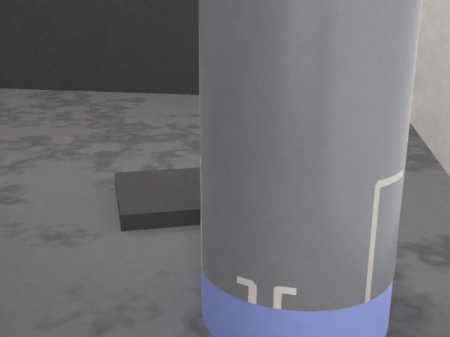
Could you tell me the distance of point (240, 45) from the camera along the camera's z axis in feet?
0.368

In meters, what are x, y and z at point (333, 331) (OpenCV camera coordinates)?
(0.025, 0.038, 0.126)

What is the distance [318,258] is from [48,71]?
1.567 ft

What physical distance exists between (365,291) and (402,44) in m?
0.056

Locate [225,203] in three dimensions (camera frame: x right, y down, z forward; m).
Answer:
(0.000, 0.008, 0.125)

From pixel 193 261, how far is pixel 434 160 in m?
0.179

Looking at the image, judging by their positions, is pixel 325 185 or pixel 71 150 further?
pixel 71 150

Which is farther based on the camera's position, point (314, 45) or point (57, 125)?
point (57, 125)

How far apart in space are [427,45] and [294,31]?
280.2 cm

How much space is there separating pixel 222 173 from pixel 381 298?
50 millimetres

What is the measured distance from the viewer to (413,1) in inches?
4.43

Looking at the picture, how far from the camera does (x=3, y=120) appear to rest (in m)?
0.400

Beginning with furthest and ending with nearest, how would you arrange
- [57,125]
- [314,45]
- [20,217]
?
[57,125] > [20,217] > [314,45]

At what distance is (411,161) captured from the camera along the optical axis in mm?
300

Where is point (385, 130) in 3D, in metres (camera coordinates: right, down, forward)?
(0.034, -0.008, 0.116)

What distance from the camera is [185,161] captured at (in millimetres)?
297

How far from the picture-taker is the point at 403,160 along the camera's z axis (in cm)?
12.6

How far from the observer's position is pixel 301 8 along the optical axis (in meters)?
0.105

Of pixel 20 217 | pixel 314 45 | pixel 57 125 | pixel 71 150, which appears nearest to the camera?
pixel 314 45

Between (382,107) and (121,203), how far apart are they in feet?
0.419

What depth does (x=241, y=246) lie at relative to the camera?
124 mm

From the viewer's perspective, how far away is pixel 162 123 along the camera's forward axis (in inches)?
15.49

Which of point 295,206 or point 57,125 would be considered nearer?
point 295,206
